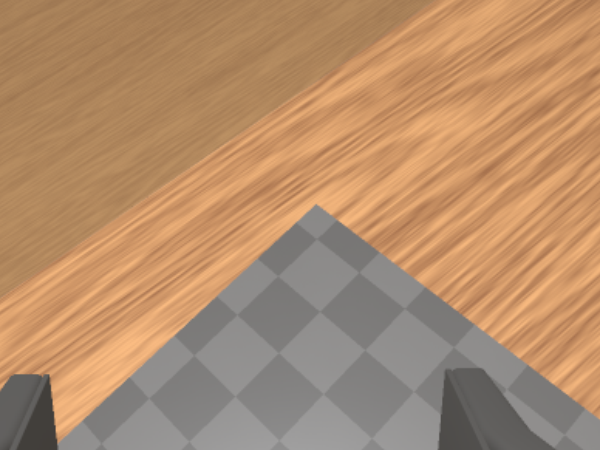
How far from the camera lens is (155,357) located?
454mm

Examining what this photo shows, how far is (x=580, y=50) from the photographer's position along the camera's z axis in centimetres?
56.0

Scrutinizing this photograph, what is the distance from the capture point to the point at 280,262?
483 millimetres

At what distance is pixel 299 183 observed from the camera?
51.5 cm

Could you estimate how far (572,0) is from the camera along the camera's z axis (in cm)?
58.7

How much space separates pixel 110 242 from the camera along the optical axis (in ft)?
1.640

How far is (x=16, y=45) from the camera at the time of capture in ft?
5.041

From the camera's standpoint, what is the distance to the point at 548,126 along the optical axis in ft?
1.727

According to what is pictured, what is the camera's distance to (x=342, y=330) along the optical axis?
1.499 feet
